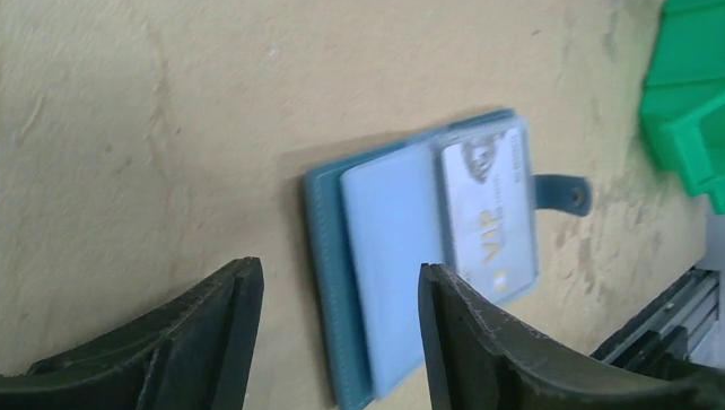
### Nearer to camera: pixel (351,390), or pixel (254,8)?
Pixel (254,8)

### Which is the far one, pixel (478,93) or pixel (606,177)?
Pixel (606,177)

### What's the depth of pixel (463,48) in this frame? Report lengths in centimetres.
24.9cm

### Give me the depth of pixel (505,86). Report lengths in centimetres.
28.0cm

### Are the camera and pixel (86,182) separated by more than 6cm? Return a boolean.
True

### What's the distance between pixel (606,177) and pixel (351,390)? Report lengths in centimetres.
30.2cm

